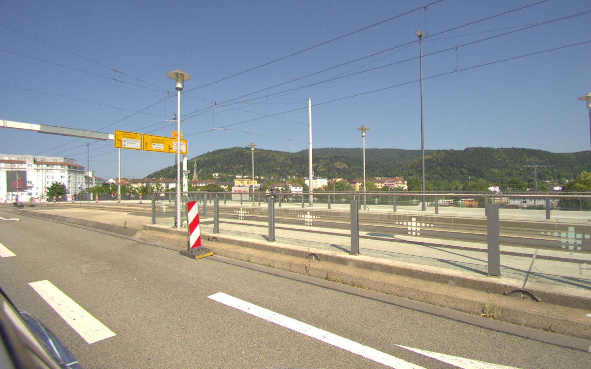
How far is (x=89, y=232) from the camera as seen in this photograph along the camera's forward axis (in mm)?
11128

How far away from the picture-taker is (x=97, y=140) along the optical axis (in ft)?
112

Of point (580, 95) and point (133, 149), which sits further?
point (133, 149)

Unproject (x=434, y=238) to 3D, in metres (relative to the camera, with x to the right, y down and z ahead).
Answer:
(3.72, 1.39, 7.97)

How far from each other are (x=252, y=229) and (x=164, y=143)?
35.1 metres

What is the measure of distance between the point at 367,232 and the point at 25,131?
34.8 metres

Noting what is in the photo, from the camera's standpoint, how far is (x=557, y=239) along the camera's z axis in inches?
290

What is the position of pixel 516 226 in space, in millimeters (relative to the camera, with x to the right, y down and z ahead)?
(7580, 1404, 10323)

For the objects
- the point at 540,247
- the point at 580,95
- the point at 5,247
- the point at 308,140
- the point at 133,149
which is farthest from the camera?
the point at 133,149

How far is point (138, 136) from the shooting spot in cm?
3685

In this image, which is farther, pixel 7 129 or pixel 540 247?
pixel 7 129

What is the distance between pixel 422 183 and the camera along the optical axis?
2148cm

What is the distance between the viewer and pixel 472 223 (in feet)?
36.6

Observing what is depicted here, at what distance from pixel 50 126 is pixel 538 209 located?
1662 inches

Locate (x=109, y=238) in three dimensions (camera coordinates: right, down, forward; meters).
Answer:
(-5.64, 1.65, 9.53)

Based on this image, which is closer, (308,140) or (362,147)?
(362,147)

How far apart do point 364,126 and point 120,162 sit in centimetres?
5212

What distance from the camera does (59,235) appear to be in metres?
10.4

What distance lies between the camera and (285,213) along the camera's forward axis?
661 inches

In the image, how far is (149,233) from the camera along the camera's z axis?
9133mm

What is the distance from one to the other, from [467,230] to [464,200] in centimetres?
493

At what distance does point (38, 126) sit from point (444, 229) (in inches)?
1422

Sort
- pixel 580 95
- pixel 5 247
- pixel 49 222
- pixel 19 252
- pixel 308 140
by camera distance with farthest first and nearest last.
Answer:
pixel 308 140 → pixel 49 222 → pixel 580 95 → pixel 5 247 → pixel 19 252
